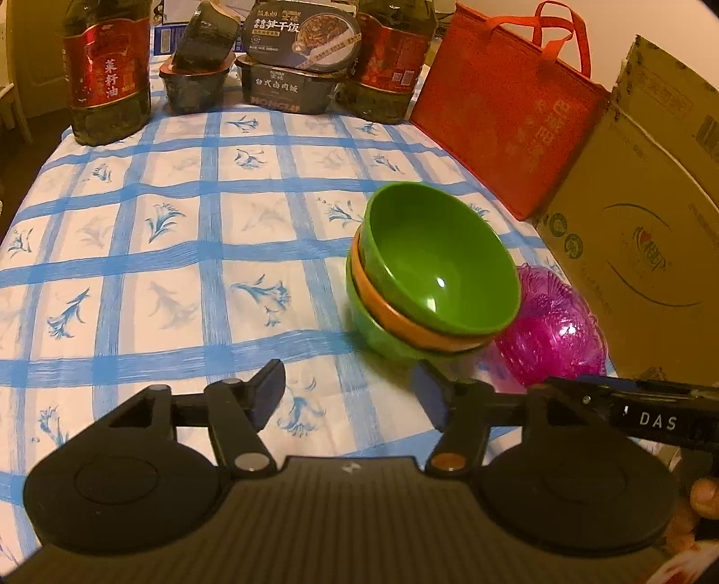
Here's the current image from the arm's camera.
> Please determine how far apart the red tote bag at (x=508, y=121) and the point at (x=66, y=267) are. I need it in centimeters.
about 66.5 centimeters
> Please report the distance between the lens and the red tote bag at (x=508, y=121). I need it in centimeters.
about 47.0 centimeters
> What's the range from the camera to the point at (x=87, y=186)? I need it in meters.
about 0.348 meters
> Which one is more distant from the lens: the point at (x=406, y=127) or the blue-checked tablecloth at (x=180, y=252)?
the point at (x=406, y=127)
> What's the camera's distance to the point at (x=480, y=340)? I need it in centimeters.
about 23.6 centimeters
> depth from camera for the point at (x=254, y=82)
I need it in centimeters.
about 51.1 centimeters
